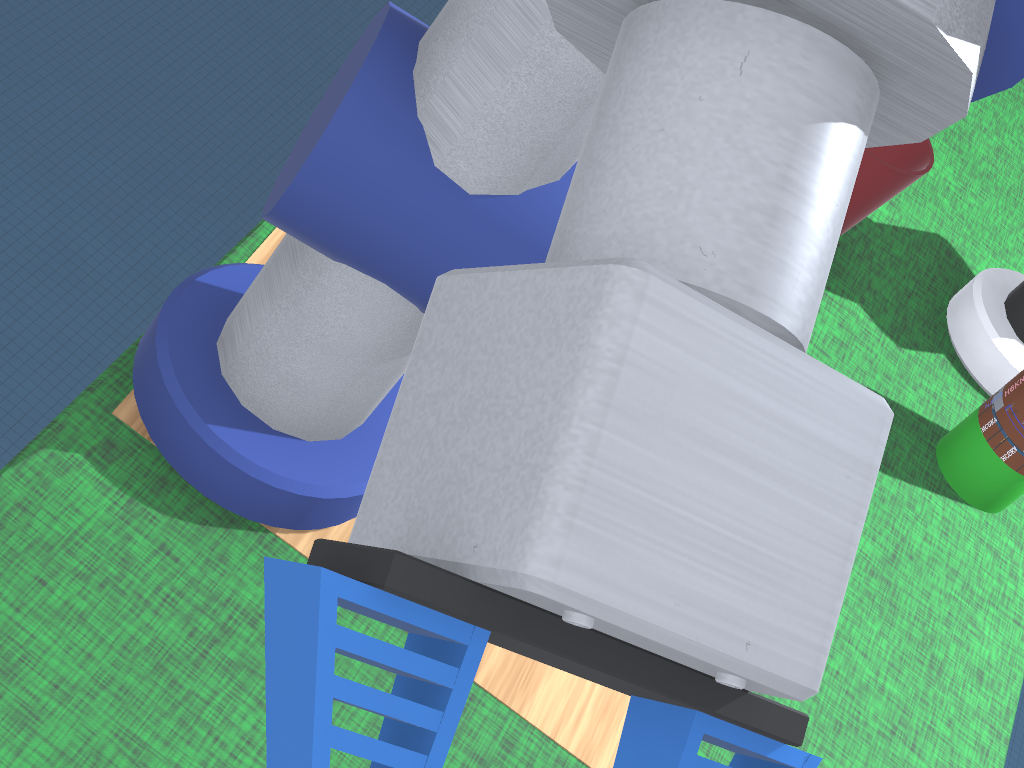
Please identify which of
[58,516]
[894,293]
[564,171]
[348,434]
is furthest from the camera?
[894,293]

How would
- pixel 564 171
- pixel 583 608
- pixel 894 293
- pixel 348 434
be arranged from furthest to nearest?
pixel 894 293, pixel 348 434, pixel 564 171, pixel 583 608

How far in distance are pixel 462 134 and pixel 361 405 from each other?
0.549 ft

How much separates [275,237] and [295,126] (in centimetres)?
159.0

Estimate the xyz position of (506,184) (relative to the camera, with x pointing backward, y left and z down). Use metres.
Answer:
(-0.706, 0.002, -0.078)

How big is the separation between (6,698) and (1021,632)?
2.093 ft

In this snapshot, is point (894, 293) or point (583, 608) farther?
point (894, 293)

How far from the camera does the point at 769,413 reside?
0.945 feet

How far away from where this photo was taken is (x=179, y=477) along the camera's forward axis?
815 mm

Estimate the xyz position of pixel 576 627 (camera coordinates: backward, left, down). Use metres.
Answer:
(-0.286, -0.010, 0.039)

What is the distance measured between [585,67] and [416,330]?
0.529 ft

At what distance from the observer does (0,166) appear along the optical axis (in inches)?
84.85

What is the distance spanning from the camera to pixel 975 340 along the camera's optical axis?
4.040ft

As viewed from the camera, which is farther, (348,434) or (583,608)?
(348,434)

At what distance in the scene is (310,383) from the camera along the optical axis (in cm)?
79.0

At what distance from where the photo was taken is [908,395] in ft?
3.881

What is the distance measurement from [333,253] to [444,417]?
1.488 ft

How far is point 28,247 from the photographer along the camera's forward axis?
6.896 feet

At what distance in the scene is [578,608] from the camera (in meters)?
0.268

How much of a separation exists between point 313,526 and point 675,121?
55.6 centimetres

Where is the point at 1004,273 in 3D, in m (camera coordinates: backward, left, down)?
(-1.280, -0.349, -0.078)

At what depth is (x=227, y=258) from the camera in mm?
917

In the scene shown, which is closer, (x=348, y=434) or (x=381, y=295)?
(x=381, y=295)
